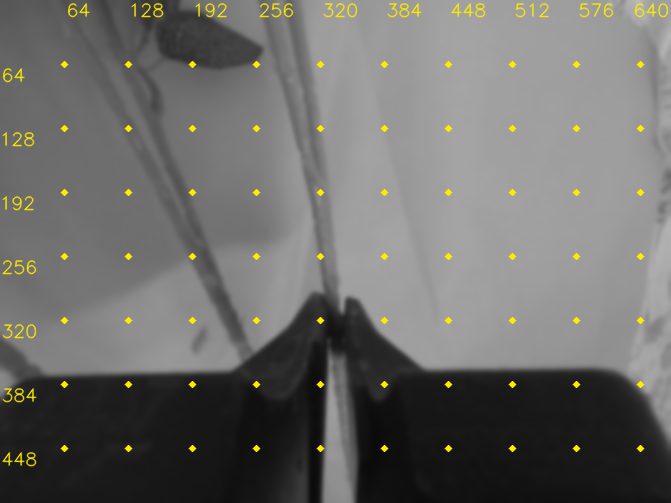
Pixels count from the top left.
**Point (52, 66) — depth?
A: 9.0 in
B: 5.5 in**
B

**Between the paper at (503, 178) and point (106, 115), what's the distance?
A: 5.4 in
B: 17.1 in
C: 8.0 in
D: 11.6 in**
C

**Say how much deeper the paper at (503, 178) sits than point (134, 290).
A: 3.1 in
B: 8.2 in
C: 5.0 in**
A

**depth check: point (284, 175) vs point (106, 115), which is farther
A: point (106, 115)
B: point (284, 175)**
B

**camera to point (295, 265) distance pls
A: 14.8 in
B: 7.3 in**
B

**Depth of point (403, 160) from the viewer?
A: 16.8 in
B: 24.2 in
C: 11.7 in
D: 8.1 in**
D

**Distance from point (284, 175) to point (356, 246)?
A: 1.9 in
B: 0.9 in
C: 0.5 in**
A

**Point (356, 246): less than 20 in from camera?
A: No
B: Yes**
B

